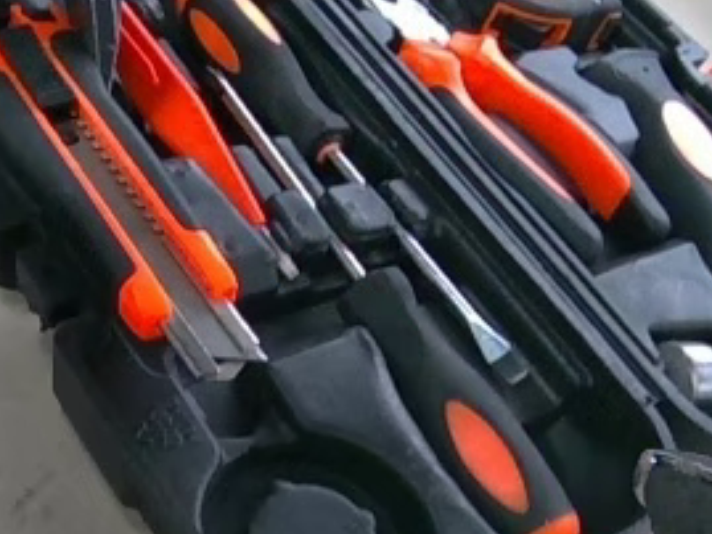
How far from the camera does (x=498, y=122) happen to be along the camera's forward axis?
1.272ft

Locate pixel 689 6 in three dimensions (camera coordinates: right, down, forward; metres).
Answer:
(0.148, -0.117, 0.525)

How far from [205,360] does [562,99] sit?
7.88 inches

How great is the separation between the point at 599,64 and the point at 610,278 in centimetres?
10.6

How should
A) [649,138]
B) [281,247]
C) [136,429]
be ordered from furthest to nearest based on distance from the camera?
1. [649,138]
2. [281,247]
3. [136,429]

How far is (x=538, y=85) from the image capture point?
15.73 inches

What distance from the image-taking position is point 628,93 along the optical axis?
0.408 meters

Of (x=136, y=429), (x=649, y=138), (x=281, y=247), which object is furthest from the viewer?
(x=649, y=138)

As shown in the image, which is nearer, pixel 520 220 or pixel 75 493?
pixel 75 493

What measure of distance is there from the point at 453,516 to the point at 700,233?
0.513 feet

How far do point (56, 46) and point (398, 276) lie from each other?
11.7cm

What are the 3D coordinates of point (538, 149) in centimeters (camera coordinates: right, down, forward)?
(6.1, -4.0, 38.6)

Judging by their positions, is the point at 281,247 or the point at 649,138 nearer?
the point at 281,247

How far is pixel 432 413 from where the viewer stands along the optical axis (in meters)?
0.283

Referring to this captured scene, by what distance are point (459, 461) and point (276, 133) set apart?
0.421 ft

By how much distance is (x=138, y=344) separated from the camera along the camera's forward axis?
257mm

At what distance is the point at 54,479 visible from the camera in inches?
9.99

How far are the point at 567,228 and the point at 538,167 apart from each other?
0.035m

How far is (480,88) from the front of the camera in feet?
1.280

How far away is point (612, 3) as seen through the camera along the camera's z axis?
0.433 m

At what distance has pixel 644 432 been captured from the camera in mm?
301

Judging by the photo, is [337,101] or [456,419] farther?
[337,101]

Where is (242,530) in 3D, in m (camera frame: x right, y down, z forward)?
(-0.027, 0.064, 0.251)
